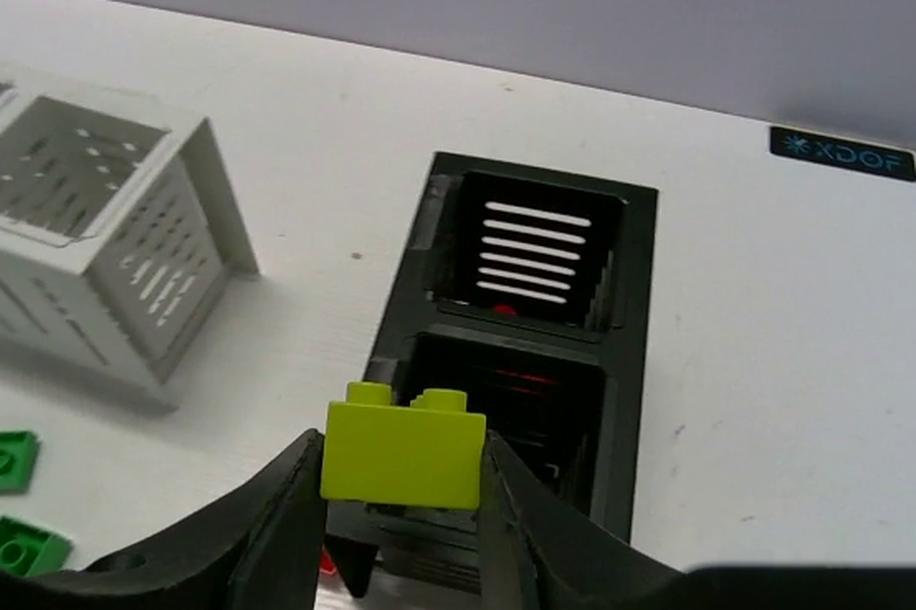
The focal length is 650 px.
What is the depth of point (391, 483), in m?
0.127
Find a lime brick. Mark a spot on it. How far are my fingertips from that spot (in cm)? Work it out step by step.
Where the fingertips would meet: pixel (402, 447), depth ≈ 14.9 cm
Lime brick: pixel (404, 452), depth ≈ 12.7 cm
Ahead = object depth - fingertip depth = 12.7 - 14.9 = -2.2 cm
Right of the fingertips ≈ 0.1 cm
Down from the fingertips ≈ -0.2 cm
Distance = sqrt(ahead^2 + right^2 + down^2) = sqrt((-2.2)^2 + 0.1^2 + (-0.2)^2) = 2.2 cm
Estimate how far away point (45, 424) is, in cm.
37.8
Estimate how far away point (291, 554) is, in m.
0.104
